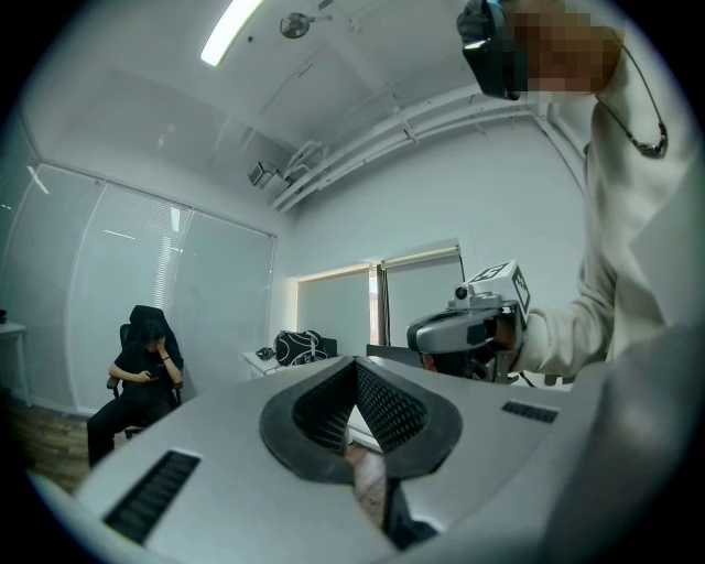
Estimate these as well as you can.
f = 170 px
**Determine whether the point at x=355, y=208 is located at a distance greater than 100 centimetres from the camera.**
Yes

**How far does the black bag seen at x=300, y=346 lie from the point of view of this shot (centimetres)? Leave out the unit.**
149.0

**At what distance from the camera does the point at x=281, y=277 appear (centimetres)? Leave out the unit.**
226.0

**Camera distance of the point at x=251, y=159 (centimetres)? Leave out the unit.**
190.6

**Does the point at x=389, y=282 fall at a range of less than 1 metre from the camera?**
No

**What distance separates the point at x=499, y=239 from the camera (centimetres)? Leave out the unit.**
89.3

